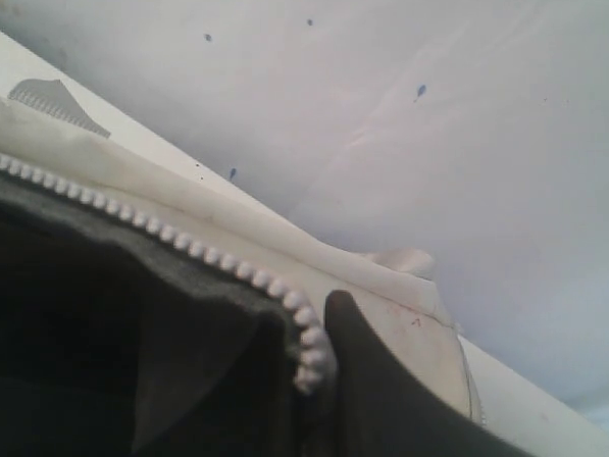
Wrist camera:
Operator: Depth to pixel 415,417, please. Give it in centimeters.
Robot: 7.0 cm
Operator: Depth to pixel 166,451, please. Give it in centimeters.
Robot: 6.3 cm
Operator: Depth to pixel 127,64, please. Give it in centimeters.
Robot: 45.4 cm
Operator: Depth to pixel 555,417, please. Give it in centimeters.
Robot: 50.7 cm
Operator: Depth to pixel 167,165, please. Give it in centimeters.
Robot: 42.0 cm
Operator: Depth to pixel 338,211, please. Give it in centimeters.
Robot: 49.2 cm
